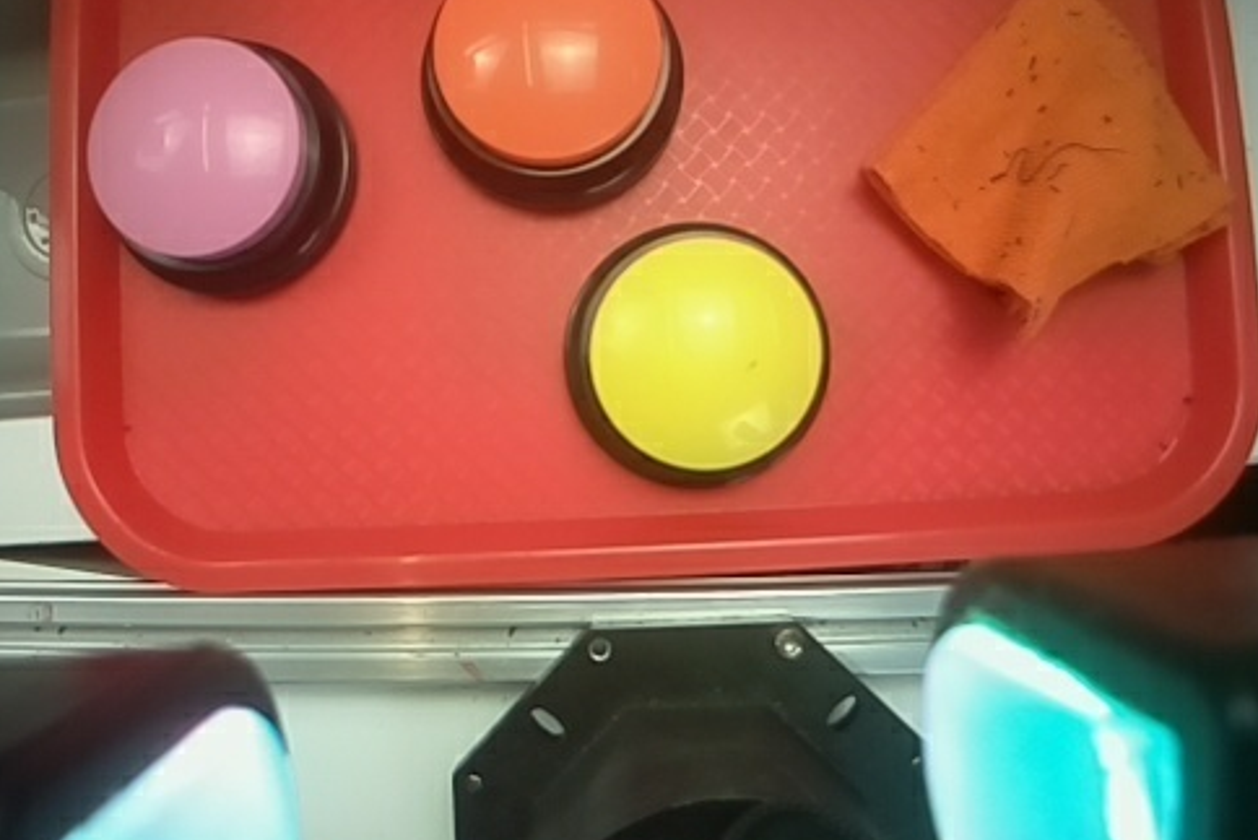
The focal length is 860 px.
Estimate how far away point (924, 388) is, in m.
0.294
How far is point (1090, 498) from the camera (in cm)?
29.1
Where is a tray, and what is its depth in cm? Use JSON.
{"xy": [349, 508], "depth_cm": 28.8}
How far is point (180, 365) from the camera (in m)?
0.289
